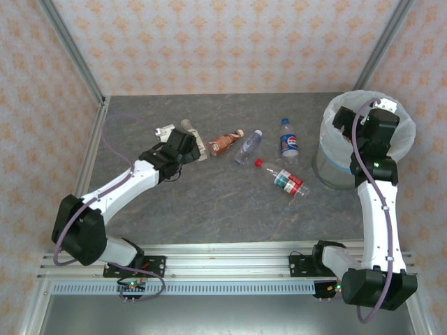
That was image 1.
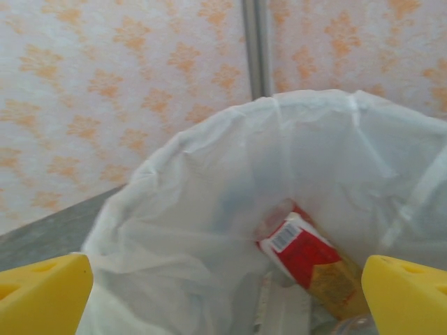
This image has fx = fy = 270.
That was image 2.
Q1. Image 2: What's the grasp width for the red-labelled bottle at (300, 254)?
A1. 5 centimetres

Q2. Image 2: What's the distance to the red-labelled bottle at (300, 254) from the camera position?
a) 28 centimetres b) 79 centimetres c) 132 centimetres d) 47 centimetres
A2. a) 28 centimetres

